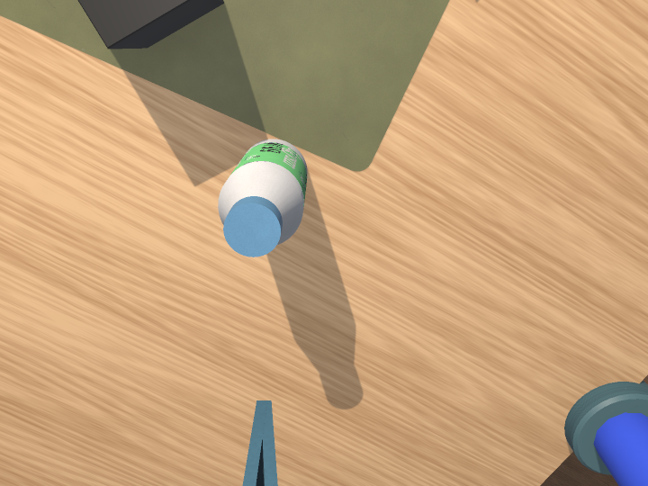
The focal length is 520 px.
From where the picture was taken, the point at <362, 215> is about 0.410 metres away.
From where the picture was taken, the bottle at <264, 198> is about 0.279 metres away.
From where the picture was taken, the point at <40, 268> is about 0.425 metres away.
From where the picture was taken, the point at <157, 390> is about 0.467 metres away.
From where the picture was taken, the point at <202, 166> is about 0.396 metres away.
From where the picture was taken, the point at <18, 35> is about 0.363 metres away.
